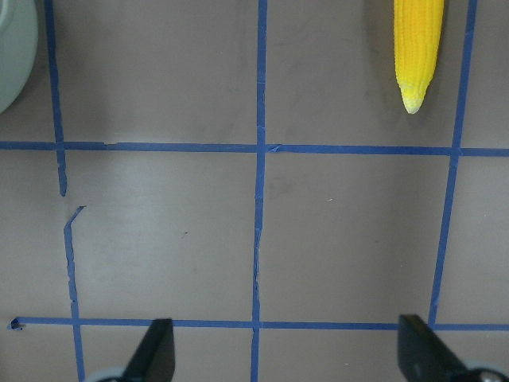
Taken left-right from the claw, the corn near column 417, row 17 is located 15.1 cm to the right.
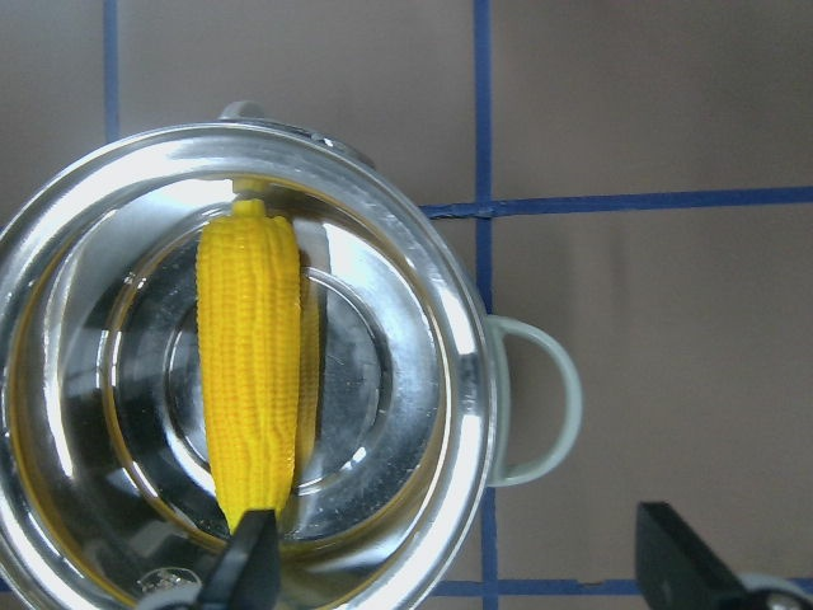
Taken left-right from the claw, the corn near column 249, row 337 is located 9.2 cm to the left.
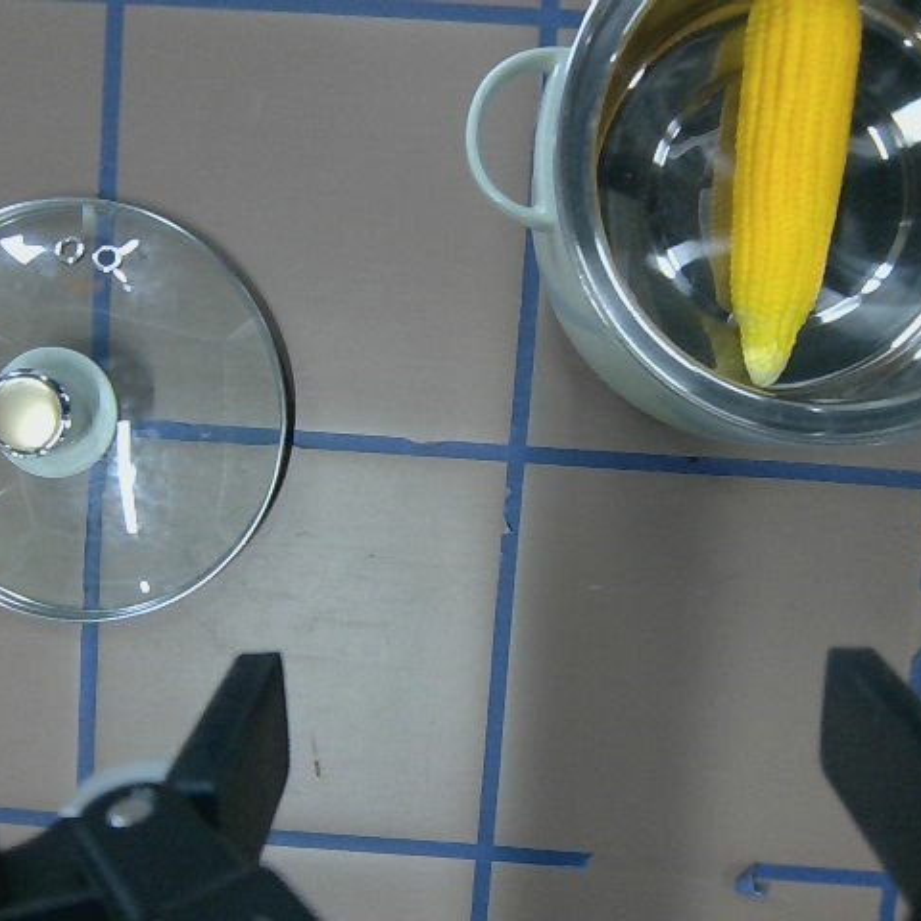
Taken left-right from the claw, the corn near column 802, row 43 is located 12.1 cm to the right.
